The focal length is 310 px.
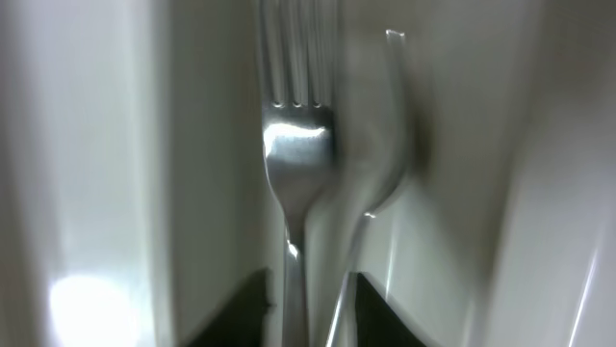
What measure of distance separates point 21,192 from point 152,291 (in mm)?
69

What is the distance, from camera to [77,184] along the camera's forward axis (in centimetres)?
13.3

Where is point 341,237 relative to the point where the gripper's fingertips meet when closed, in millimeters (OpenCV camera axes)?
(16, -6, 41)

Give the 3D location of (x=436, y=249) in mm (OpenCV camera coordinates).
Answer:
(61, 36, 144)

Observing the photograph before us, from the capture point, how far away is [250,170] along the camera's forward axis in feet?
0.423

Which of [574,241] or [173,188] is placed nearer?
[173,188]

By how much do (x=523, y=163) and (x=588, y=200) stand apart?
47 millimetres

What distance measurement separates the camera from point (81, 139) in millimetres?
129

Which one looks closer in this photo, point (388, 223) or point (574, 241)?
point (388, 223)

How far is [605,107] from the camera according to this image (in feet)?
0.472

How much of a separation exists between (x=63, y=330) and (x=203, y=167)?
0.107 metres

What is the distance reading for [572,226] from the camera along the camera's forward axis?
15.6 centimetres

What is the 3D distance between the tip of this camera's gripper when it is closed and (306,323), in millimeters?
62

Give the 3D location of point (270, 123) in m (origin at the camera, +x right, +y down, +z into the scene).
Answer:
(-0.014, -0.019, 0.124)

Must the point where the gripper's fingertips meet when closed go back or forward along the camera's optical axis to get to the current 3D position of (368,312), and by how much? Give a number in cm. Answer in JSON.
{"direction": "back", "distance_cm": 2.7}

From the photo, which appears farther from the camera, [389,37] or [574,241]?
[574,241]

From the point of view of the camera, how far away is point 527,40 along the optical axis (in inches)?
5.14

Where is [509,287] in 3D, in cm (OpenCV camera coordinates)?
(10.5, 5.9, 15.8)

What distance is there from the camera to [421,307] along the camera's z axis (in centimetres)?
15.2

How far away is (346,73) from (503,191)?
0.091 metres

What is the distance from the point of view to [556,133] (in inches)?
5.63

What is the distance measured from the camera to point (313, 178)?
0.127m

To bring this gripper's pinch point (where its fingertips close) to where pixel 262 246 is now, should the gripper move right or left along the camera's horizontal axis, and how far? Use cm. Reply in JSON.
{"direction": "left", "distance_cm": 1.9}

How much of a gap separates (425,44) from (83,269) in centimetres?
17.7
